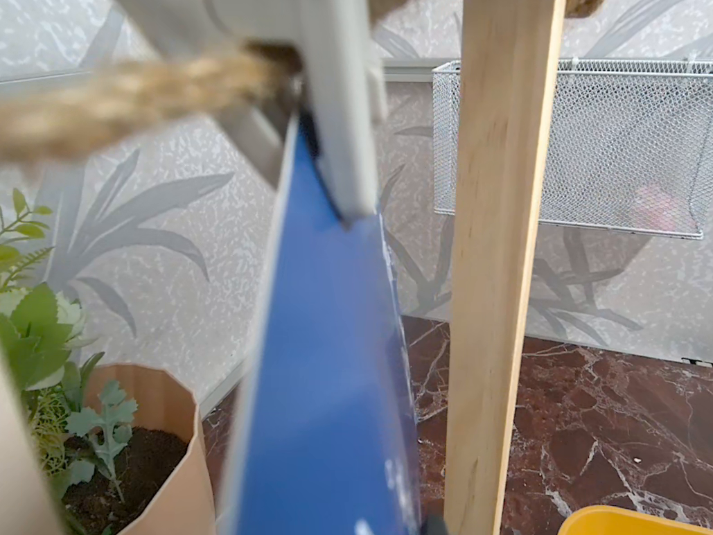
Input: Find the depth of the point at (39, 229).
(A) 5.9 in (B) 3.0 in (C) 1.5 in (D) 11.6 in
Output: D
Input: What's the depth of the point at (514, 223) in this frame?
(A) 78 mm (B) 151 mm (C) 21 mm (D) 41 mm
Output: B
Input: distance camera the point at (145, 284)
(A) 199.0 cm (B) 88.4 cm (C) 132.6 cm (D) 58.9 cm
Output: D
